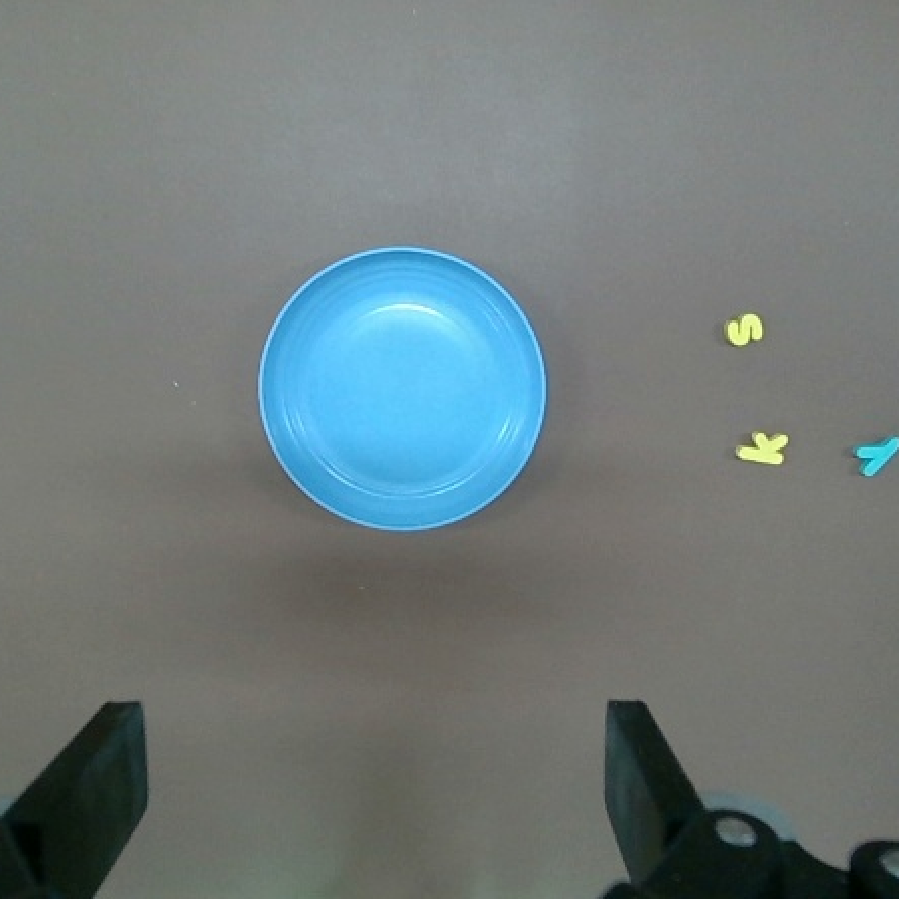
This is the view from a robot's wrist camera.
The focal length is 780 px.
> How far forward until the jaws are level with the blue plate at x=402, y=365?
39cm
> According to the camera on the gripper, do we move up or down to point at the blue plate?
up
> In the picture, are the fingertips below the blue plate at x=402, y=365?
yes
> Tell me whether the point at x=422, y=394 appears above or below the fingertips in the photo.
above
